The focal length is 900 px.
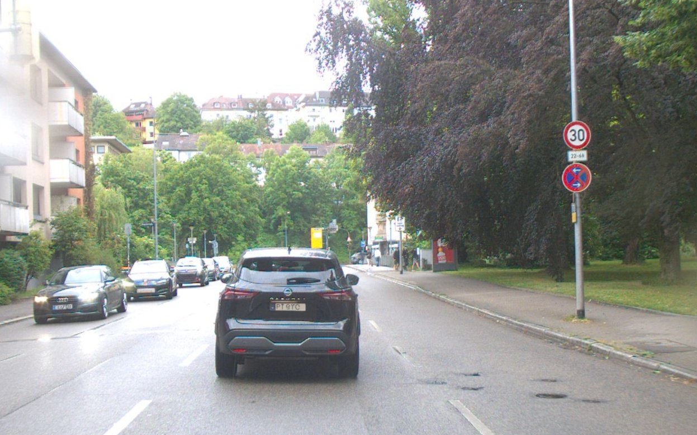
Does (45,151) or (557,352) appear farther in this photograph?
(45,151)

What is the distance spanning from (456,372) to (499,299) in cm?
1612

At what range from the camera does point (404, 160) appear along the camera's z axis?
44.6 meters

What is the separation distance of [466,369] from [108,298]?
48.8 ft

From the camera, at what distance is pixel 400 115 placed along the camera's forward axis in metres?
46.8

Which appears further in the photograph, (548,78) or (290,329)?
(548,78)

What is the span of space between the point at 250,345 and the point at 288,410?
1423 millimetres

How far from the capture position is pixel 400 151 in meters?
40.3

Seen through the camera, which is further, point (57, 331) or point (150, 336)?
point (57, 331)

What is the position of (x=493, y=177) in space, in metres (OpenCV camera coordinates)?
(6.25, -1.64, 39.01)

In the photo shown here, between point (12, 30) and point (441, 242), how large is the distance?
41.5 m

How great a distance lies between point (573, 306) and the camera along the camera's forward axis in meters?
23.3

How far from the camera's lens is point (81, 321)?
2405cm

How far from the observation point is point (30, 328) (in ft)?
73.1

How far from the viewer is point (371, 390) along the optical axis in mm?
10317

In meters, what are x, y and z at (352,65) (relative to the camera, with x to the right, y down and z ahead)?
(0.22, -7.05, 44.19)

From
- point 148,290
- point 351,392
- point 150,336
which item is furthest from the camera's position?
point 148,290

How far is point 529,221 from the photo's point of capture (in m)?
34.4

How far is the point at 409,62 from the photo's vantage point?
148ft

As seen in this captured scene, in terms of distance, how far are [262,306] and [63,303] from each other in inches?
580

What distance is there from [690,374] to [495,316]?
11522 mm

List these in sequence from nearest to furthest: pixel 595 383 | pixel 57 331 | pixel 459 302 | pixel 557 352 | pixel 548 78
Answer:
pixel 595 383, pixel 557 352, pixel 57 331, pixel 548 78, pixel 459 302

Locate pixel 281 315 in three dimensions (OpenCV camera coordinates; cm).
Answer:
(-78, 109, 1054)
